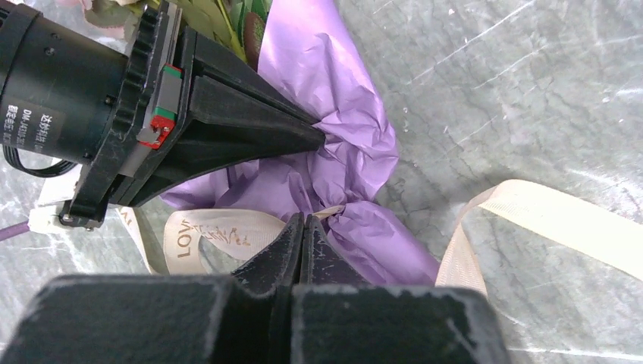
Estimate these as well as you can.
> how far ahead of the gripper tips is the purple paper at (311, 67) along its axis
Something like 7.8 cm.
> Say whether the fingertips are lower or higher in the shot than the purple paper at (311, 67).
In the shot, the fingertips appear lower than the purple paper at (311, 67).
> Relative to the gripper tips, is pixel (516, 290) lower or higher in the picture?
Pixel (516, 290) is lower in the picture.
